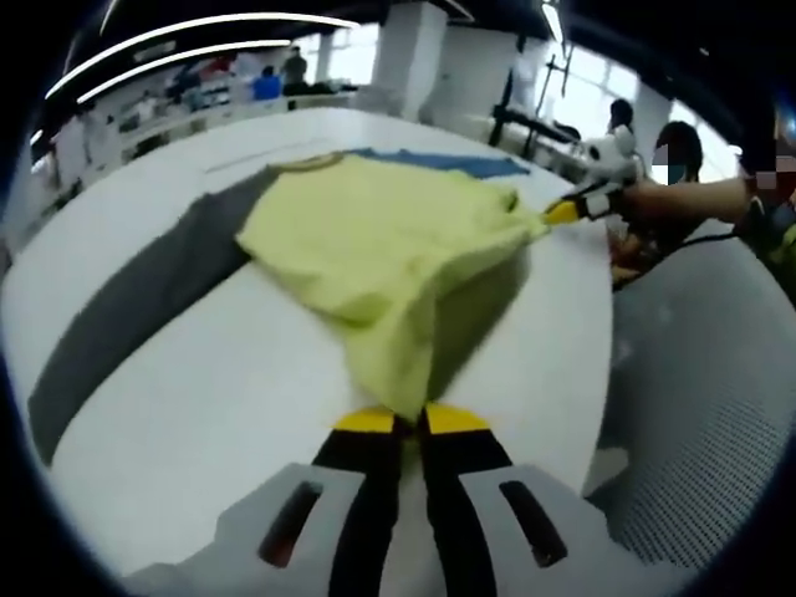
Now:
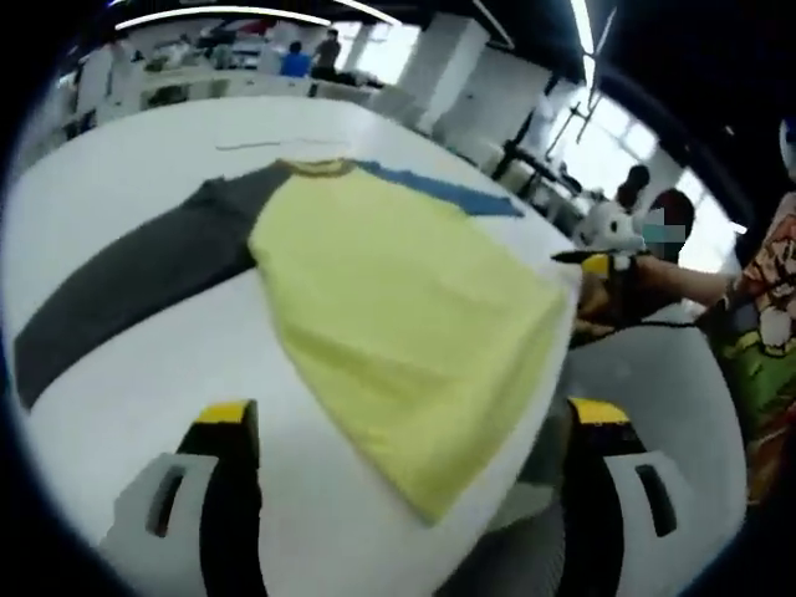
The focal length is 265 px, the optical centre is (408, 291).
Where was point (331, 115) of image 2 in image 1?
[313, 118]
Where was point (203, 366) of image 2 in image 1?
[208, 379]
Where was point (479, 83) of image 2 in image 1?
[451, 62]
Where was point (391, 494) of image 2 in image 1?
hidden
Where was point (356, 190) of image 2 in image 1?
[352, 175]
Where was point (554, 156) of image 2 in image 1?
[544, 114]
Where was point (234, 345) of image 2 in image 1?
[240, 349]
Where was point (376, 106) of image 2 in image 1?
[357, 105]
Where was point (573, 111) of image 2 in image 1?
[550, 66]
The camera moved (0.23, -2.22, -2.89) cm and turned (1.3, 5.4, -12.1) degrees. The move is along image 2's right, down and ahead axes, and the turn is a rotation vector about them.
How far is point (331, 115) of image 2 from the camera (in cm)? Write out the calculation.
In image 1: (313, 118)
Lens distortion: too large to triangulate
Depth ≈ 68.7 cm
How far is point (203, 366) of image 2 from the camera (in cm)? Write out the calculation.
In image 1: (208, 379)
Lens distortion: too large to triangulate
Depth ≈ 12.6 cm
